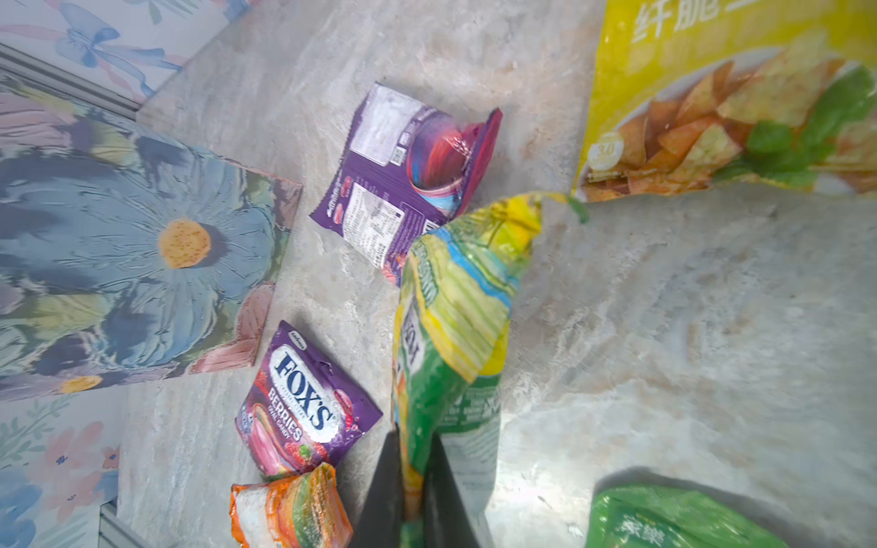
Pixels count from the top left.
1. Which direction, left or right, must x grow across the image so that the purple packet at (306, 415) gets a larger x than the yellow chips packet at (735, 88)?
left
2. Cropping steadily from the right border, which object starts losing pixels first: the yellow chips packet at (735, 88) or the purple packet at (306, 415)?
the yellow chips packet
